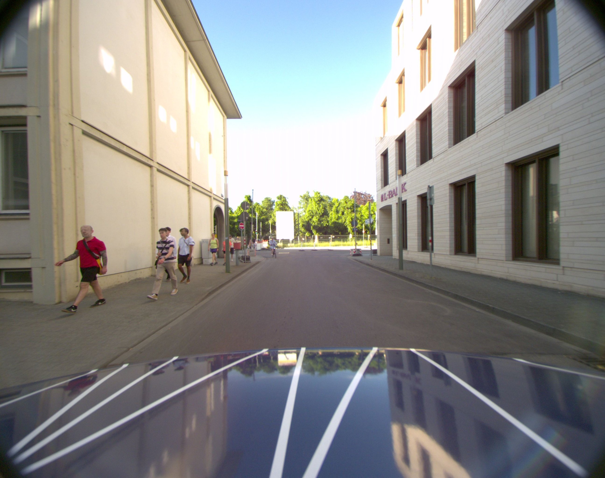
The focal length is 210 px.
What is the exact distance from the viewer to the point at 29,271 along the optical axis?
4622 mm

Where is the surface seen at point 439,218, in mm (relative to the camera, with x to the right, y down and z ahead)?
(6111, -1026, 9591)

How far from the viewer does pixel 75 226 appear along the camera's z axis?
5.08m

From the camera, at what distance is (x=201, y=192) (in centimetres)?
1180

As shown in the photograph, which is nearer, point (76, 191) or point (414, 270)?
point (76, 191)

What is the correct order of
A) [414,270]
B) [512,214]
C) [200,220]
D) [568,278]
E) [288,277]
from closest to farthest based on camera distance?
[568,278] → [512,214] → [288,277] → [414,270] → [200,220]

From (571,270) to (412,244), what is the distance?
22.8ft

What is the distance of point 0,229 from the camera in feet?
15.7

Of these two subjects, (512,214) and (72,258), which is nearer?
(72,258)

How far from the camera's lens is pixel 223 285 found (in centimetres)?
758

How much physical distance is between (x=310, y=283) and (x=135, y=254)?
6.07 m

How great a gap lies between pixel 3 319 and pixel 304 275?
794cm

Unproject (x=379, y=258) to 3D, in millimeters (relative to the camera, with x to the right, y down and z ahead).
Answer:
(5660, 1297, 15760)

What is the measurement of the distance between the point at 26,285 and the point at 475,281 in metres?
12.5

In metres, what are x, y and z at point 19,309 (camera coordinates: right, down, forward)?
(-6.28, 1.50, 4.69)

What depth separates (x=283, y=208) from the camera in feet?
136

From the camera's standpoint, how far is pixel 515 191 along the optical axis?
645 centimetres

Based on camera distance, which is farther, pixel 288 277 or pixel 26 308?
pixel 288 277

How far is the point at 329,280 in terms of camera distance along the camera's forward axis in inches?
342

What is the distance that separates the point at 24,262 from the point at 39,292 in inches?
32.3

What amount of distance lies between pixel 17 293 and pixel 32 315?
3.31 ft

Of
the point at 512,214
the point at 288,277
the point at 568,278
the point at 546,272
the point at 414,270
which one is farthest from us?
the point at 414,270

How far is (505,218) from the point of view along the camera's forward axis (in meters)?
6.54
